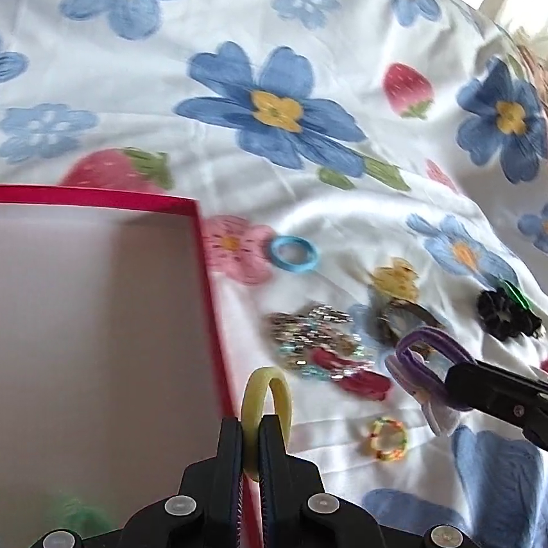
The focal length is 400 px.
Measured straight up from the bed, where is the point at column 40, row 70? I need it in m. Measured up from the bed, the point at column 40, row 70 is at 0.033 m.
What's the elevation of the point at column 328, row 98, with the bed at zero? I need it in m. Relative to the bed, the height of the point at column 328, row 98 is 0.041 m.
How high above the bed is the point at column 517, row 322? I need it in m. Relative to the bed, the height of the point at column 517, row 322 is 0.019 m.
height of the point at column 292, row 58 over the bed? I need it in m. The point at column 292, row 58 is 0.086 m above the bed.
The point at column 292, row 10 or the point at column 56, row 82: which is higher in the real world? The one that's higher is the point at column 292, row 10.
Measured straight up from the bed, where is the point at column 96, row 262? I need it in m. Measured up from the bed, the point at column 96, row 262 is at 0.000 m.
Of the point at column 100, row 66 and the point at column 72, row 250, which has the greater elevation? Of the point at column 100, row 66 and the point at column 72, row 250, the point at column 100, row 66 is higher.
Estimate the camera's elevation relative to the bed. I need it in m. The camera is 0.188 m above the bed.
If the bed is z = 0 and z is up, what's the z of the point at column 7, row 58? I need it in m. Measured up from the bed, the point at column 7, row 58 is at 0.049 m.
